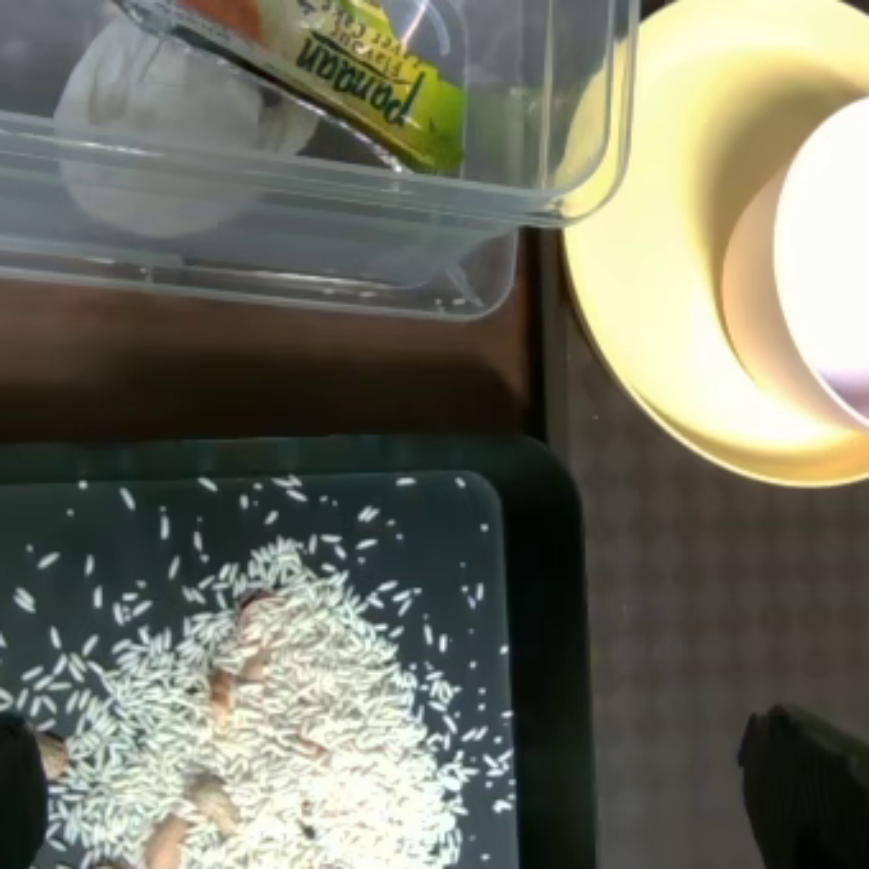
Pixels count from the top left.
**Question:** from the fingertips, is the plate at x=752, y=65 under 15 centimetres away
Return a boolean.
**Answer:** false

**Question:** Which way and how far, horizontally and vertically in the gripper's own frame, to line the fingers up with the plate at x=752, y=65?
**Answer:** 14.0 centimetres right, then 7.0 centimetres up

